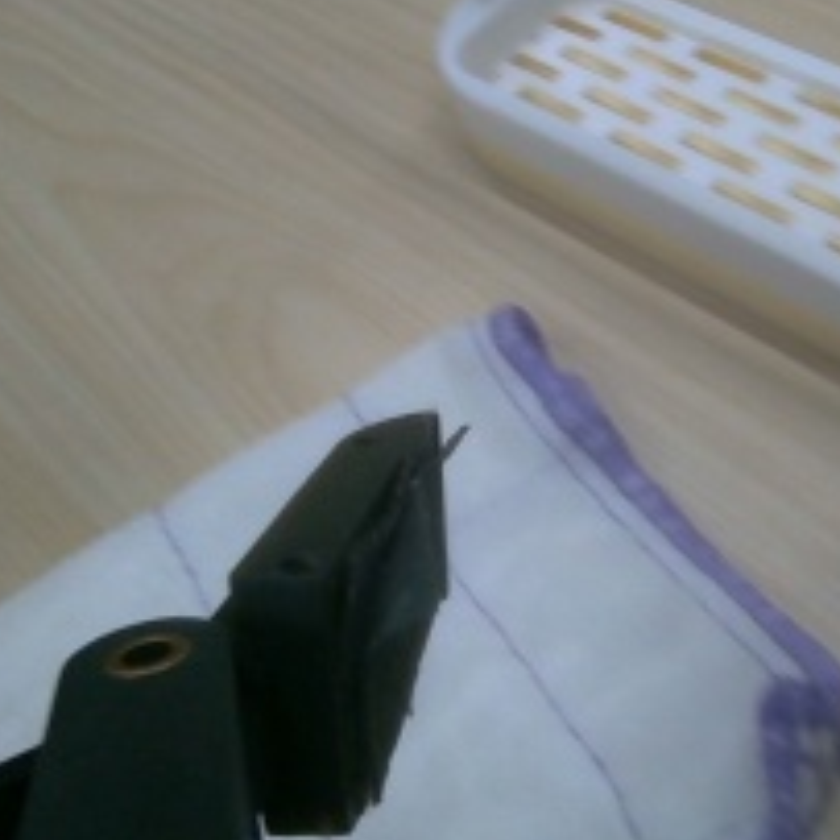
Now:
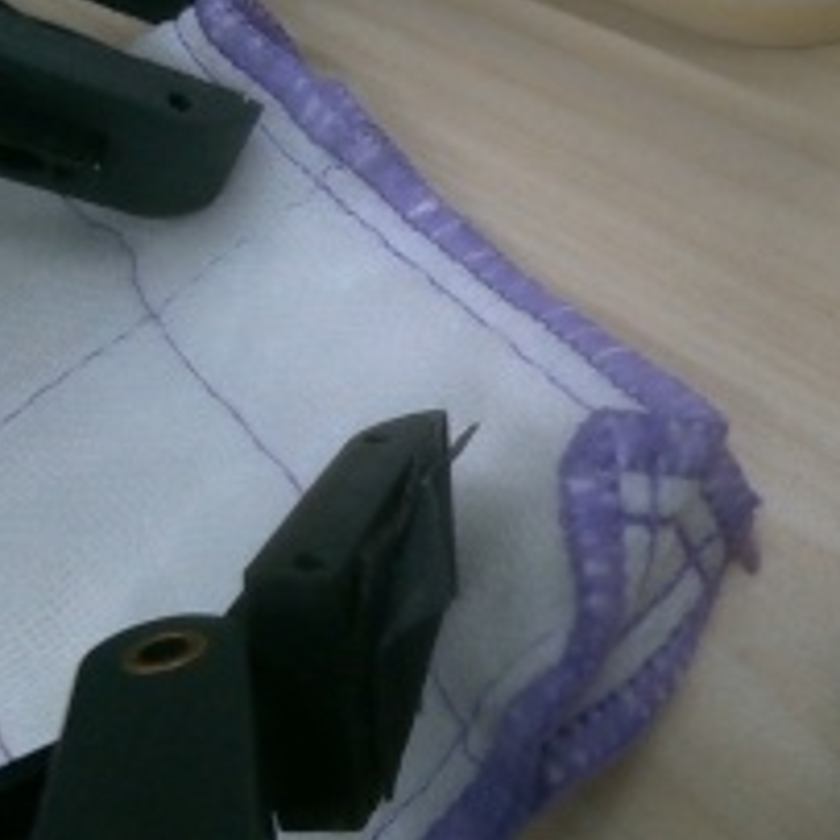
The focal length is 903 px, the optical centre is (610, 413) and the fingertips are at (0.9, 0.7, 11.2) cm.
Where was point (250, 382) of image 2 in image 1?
[510, 607]
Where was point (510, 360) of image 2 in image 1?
[699, 613]
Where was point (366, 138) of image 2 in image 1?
[598, 429]
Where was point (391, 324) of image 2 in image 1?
[612, 575]
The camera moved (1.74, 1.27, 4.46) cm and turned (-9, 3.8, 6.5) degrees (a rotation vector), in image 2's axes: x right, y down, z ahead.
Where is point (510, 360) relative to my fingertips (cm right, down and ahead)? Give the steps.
In image 1: (699, 613)
Lens distortion: small
Corrected for the turn = (699, 613) rotated by (9, -3.8, -6.5) degrees = (651, 460)
Shift in x = 651 - 510 = 141 px
Pixels from centre = 651 - 610 = 41 px
Depth = (focal length · move right - pixels from centre · move ahead) / shift = (903 · 1.74 - 41 · 4.46) / 141 = (1571.22 - 182.86) / 141 = 1388.36 / 141 = 9.8 cm
Right of the camera = (x - centre x) · depth / focal length = (510 - 610) · 9.8 / 903 = -1.1 cm
Down from the camera = (y - centre y) · depth / focal length = (360 - 413) · 9.8 / 903 = -0.6 cm
From the fingertips = (right, down, depth) - fingertips = (-1.1, -0.6, 9.8) - (0.9, 0.7, 11.2) = (-2.0, -1.3, -1.4) cm
Between the fingers? maybe
